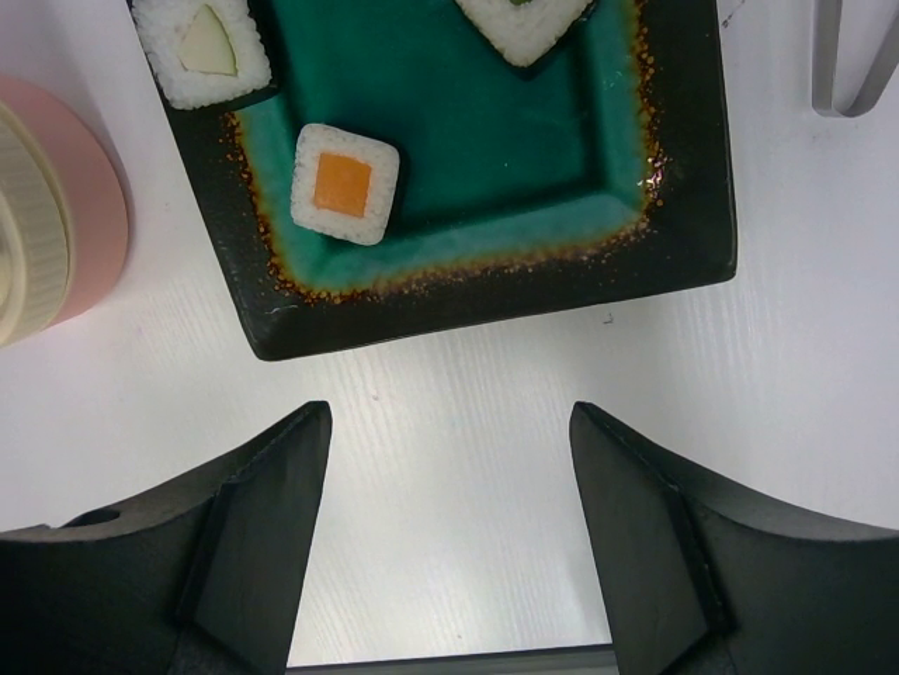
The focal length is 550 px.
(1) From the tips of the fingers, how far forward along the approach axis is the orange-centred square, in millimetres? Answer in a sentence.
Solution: Along where the gripper points, the separation between its tips and the orange-centred square is 102 millimetres.
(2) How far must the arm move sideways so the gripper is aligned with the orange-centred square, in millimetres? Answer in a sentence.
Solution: The side-to-side move that centers the gripper on the orange-centred square is 40 millimetres to the left.
